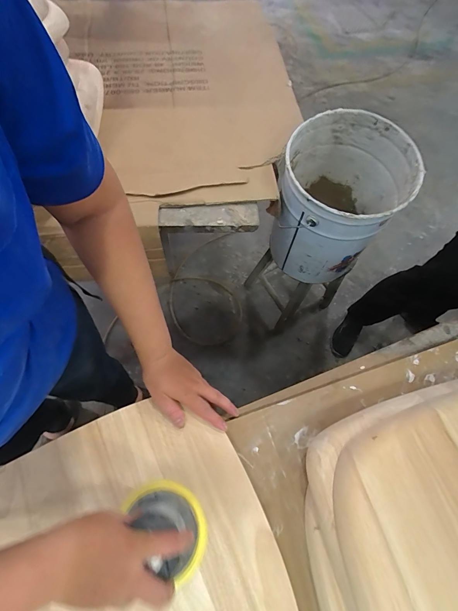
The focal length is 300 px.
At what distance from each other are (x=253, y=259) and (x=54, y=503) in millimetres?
1254

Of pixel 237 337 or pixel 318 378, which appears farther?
pixel 237 337

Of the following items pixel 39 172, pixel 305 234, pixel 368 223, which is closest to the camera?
pixel 39 172

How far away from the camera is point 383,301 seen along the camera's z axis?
1099mm

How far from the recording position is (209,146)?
72.2 centimetres

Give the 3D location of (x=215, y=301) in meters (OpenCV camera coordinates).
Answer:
(-0.062, -0.019, 1.396)

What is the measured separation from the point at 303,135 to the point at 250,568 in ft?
2.749

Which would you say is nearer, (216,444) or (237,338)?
(216,444)

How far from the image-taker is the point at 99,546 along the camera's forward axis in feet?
0.966

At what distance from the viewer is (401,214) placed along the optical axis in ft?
4.928

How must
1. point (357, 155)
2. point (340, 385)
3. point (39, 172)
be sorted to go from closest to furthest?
point (39, 172), point (340, 385), point (357, 155)

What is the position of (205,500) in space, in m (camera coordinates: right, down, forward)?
(-0.031, 0.265, 0.410)

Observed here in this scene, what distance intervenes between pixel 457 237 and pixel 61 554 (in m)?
1.030

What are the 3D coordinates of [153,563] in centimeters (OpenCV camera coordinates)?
(-7.9, 26.9, 31.6)

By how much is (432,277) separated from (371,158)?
40.0cm

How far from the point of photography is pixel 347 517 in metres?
0.373

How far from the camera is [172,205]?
26.40 inches

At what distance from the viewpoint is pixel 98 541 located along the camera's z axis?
0.297 m

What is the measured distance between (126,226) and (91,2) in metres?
1.152

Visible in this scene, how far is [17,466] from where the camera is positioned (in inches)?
16.54

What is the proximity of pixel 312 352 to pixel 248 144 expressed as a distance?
87.8 cm

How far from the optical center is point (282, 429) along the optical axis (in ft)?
1.575

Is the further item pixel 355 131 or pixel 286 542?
pixel 355 131
